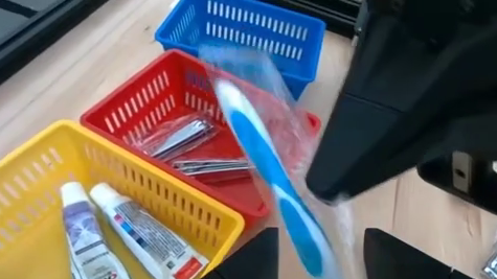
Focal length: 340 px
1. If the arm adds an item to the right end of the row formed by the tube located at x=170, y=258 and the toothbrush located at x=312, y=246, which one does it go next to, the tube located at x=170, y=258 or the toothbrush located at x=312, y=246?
the toothbrush
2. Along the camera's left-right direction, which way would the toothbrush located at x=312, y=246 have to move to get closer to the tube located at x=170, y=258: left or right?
left
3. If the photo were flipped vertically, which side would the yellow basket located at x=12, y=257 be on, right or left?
left
